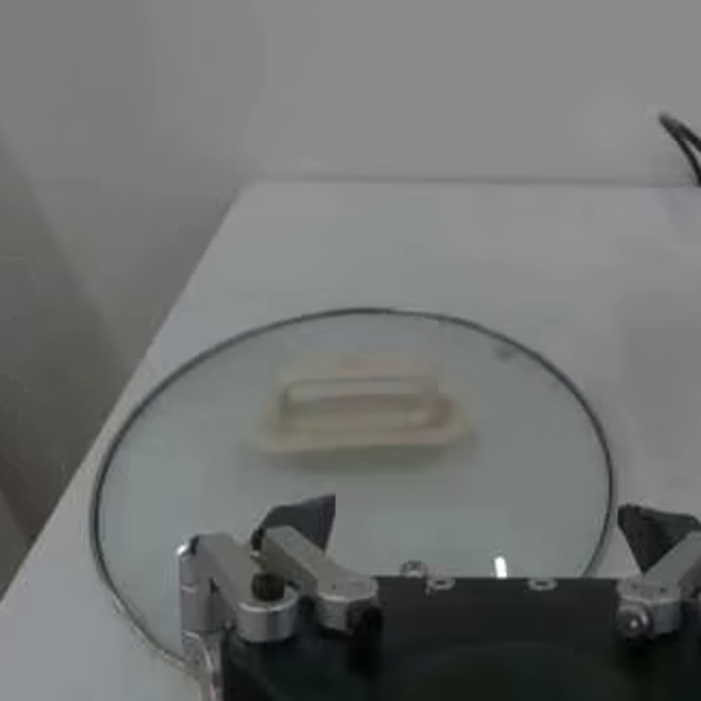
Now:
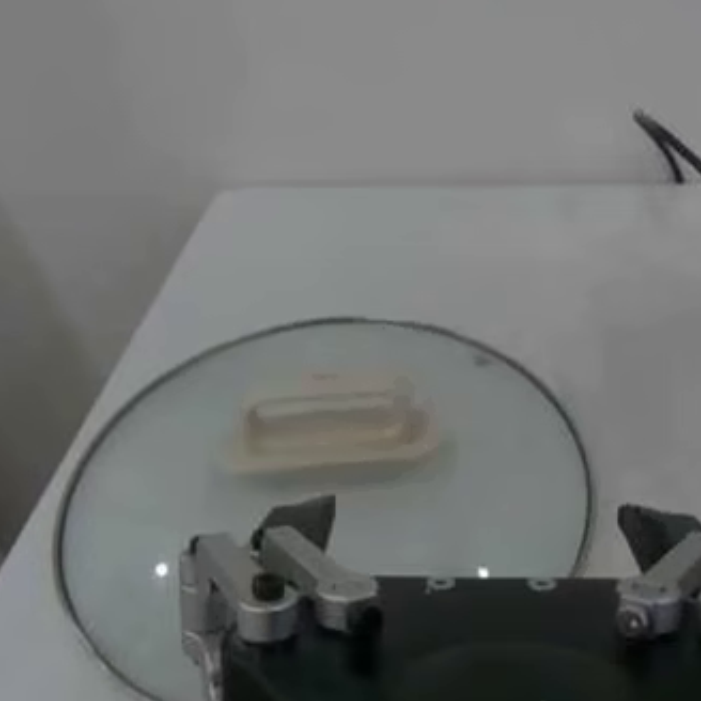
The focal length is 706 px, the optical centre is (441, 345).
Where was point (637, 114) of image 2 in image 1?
[662, 116]
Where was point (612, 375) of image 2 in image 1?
[633, 370]
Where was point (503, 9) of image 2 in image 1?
[533, 10]
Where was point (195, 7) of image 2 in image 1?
[232, 3]
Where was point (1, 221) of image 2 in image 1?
[35, 208]
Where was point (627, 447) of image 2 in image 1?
[647, 440]
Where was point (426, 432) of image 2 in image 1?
[453, 418]
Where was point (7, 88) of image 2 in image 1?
[47, 78]
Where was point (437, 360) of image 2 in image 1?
[462, 350]
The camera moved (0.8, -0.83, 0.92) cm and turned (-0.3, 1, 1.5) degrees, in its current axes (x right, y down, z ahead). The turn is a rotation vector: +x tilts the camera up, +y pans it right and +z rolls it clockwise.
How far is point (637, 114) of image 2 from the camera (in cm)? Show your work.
Same point in image 1: (662, 116)
Lens distortion: small
Corrected for the turn = (662, 116) rotated by (0.3, -1, -1.5) degrees = (643, 108)
Shift in x = 643 − 637 = 6 px, too small to triangulate
Depth ≈ 63.8 cm
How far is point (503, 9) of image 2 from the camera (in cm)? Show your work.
Same point in image 1: (533, 10)
Lens distortion: small
Corrected for the turn = (533, 10) rotated by (0.3, -1, -1.5) degrees = (512, 4)
Shift in x = 512 − 503 = 9 px, too small to triangulate
Depth ≈ 58.3 cm
